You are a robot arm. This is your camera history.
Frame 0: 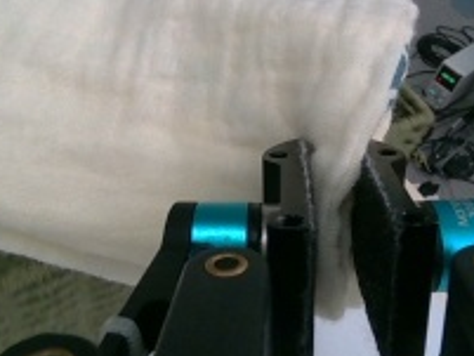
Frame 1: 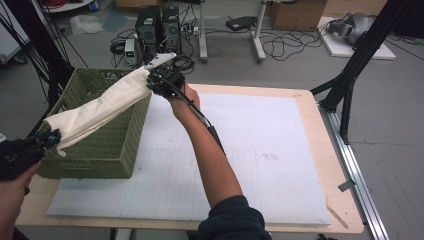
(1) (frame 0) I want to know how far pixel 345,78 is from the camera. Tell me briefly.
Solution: 10.2 centimetres, roughly.
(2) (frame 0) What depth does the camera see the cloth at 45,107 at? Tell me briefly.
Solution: 13.5 centimetres, roughly.
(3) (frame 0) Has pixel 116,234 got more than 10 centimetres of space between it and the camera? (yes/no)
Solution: yes
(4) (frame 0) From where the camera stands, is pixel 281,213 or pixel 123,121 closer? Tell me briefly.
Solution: Going with pixel 281,213.
